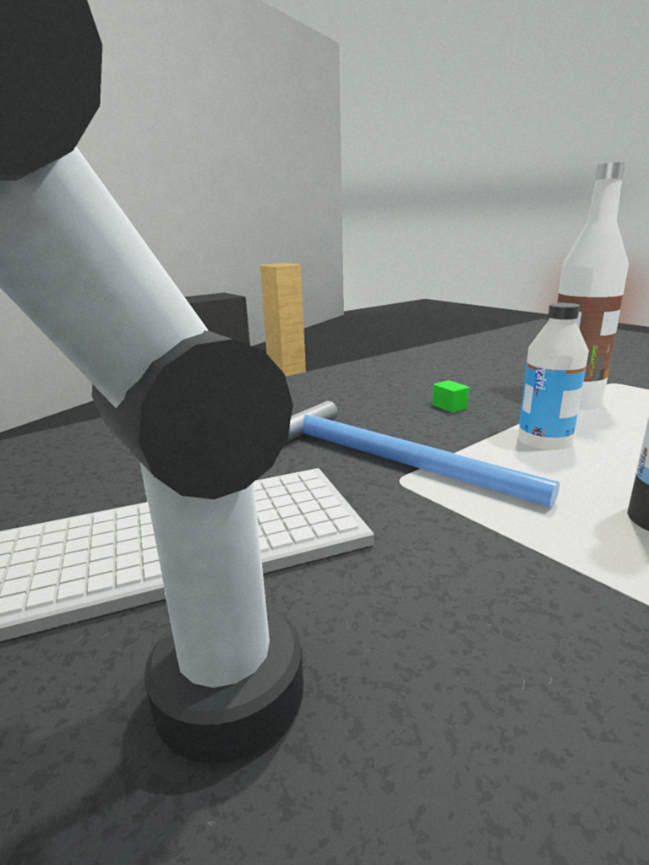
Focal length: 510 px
Let me know the depth of the hammer seen at (423, 456). Give it in centimetres.
52.5
Is the bottle seen at (553, 381) located more distant from the camera compared to the block seen at (450, 396)?
no
So how far away from us is pixel (329, 600) in this picture? Give it in centimetres.
36.1
At what distance from the camera does pixel (195, 608) appear? Give it in centimetres.
23.6
How far away from the viewer does pixel (362, 578) sit? Give it in centimetres.
38.2
Depth estimate for pixel (244, 460), please. Give it in centimetres.
20.7
Give me the range from the camera to pixel (195, 796). Give it in centimetres.
23.9
Which is nearer in depth, pixel (551, 350) or pixel (62, 147)?
pixel (62, 147)
